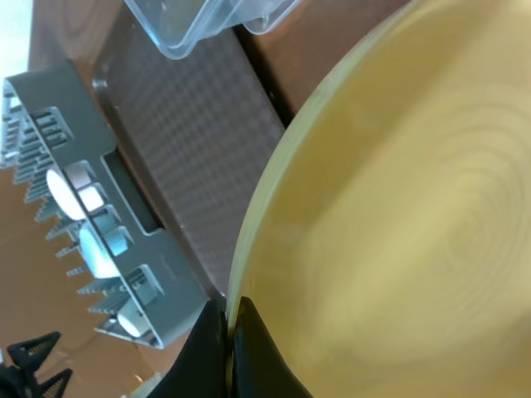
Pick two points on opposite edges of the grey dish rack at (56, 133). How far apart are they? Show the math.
Physical span ≈ 46.7 cm
Opposite edges: (14, 77), (170, 342)
Apparent span = √((170 − 14)² + (342 − 77)²) = 308 px
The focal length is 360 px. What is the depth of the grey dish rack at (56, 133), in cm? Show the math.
Distance = focal length × physical span ÷ apparent span = 360 × 46.7 ÷ 308 = 54.6 cm
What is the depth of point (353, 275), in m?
0.129
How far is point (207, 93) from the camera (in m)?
0.375
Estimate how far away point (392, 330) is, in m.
0.144
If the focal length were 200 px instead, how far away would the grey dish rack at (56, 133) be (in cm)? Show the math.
Distance = focal length × physical span ÷ apparent span = 200 × 46.7 ÷ 308 = 30.3 cm
